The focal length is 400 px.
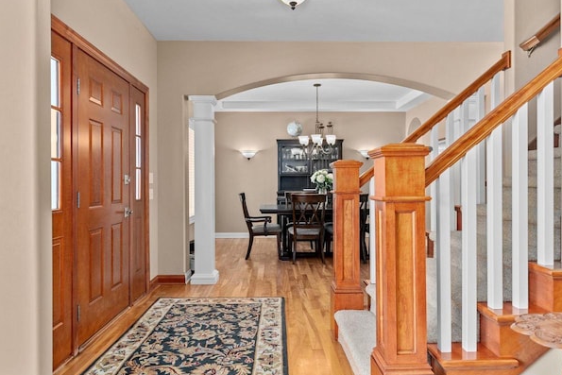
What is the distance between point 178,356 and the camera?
8.29ft

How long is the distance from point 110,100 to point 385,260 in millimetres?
2620

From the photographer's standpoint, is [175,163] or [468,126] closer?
[468,126]

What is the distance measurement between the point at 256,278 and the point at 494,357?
327 cm

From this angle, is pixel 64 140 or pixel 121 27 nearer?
pixel 64 140

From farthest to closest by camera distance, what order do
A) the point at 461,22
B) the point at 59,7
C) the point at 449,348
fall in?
1. the point at 461,22
2. the point at 59,7
3. the point at 449,348

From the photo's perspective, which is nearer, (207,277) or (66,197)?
(66,197)

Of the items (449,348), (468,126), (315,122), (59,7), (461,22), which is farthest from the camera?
(315,122)

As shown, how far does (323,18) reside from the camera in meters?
3.72

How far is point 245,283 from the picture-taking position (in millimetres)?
4397

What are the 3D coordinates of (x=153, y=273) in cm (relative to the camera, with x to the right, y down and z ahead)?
(-135, 91, 420)

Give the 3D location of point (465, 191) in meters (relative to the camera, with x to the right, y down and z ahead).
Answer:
(0.74, 0.01, 1.61)

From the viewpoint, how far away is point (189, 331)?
2.97 m

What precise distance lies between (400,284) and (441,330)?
1.01 ft

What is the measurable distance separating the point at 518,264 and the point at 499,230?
0.16m

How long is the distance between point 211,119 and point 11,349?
3219 millimetres

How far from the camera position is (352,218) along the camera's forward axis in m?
2.71

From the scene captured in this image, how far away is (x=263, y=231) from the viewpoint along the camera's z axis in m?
5.75

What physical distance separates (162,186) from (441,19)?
328 cm

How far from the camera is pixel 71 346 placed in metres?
2.56

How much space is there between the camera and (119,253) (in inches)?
131

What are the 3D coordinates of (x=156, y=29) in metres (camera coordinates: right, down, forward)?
(-1.27, -1.61, 4.01)

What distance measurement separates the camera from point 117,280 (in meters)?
3.29
